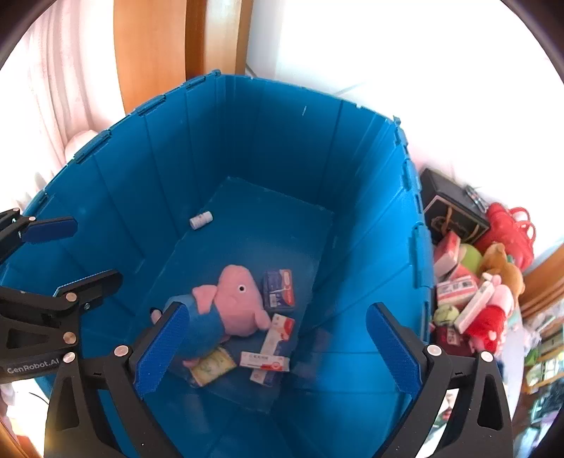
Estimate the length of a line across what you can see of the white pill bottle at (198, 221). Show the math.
Actual size: about 5.7 cm
Edge pixels: (190, 226), (212, 214)
Size in the image = sqrt((212 - 190)^2 + (226 - 214)^2) = 25 px
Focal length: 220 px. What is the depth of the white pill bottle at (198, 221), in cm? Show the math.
Distance = focal length * actual size / size in the image = 220 * 5.7 / 25 = 50.2 cm
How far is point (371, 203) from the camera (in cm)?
30.2
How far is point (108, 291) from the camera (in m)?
0.107
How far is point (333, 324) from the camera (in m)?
0.254
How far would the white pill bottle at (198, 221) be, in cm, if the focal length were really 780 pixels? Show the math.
Distance = focal length * actual size / size in the image = 780 * 5.7 / 25 = 177.8 cm
